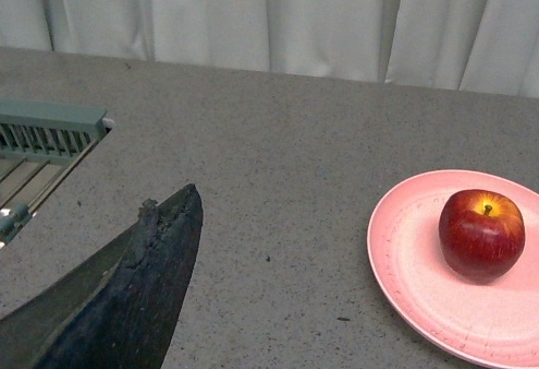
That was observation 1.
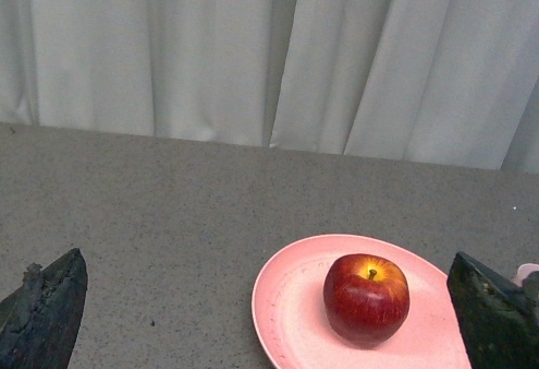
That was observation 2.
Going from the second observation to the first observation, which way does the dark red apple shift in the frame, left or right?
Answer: right
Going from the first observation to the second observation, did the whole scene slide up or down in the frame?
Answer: down
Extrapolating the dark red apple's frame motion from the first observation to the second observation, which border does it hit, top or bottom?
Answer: bottom
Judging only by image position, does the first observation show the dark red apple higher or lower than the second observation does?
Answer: higher
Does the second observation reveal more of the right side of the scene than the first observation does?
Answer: yes
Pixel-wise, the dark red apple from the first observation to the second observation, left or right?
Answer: left
